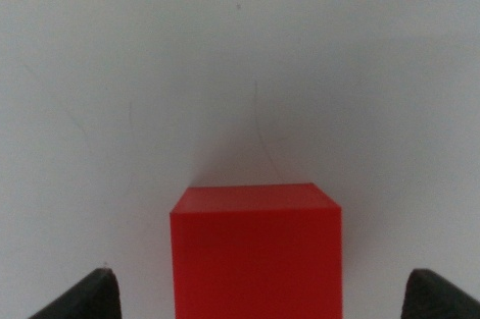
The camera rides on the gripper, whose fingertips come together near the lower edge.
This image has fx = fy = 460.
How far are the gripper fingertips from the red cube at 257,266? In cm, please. Around 1.8 centimetres to the red cube at 257,266.
